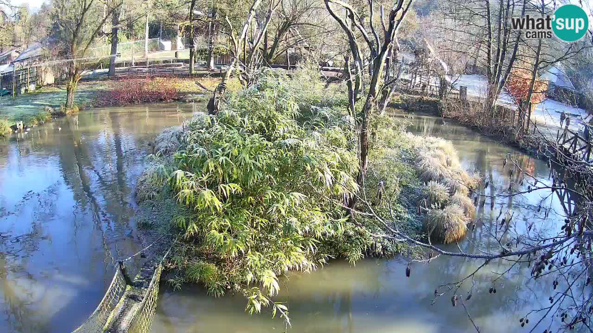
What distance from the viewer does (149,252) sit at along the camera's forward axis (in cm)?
684

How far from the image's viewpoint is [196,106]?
18.6 metres

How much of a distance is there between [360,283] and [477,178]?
16.4 feet

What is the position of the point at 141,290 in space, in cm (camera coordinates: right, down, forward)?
(-186, 149, 554)

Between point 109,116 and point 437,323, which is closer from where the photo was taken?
point 437,323

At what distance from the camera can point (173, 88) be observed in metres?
20.1

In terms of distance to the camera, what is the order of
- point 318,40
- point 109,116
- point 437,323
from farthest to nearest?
point 318,40 → point 109,116 → point 437,323

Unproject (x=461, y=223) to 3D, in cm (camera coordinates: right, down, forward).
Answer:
(275, 95, 769)

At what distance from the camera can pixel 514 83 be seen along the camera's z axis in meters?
15.9

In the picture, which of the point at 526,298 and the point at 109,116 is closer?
the point at 526,298

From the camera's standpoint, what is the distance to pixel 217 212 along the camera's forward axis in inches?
226

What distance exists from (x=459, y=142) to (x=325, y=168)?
981 cm

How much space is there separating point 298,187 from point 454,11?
1623 centimetres

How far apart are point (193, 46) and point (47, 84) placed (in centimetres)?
650

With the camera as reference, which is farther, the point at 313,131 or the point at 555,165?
the point at 555,165

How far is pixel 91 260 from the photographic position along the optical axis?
6852mm

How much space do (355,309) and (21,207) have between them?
253 inches

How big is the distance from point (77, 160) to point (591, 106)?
10755 millimetres

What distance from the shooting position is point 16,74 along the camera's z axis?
1847 centimetres

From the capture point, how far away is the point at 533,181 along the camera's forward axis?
435 inches

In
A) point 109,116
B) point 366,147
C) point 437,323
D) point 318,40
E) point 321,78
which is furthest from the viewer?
point 318,40

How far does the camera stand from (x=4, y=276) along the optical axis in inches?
251

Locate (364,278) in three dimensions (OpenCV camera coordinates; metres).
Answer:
(1.00, 1.64, 6.77)
